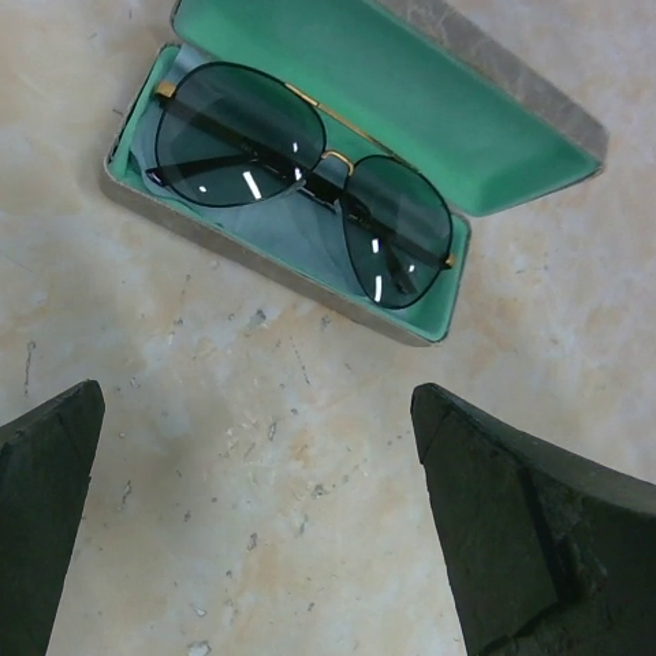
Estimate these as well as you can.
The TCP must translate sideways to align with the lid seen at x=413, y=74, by 0.052 meters to the right.
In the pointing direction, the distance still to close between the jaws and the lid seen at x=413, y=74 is 0.102 meters.
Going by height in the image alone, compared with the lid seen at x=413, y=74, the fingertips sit lower.
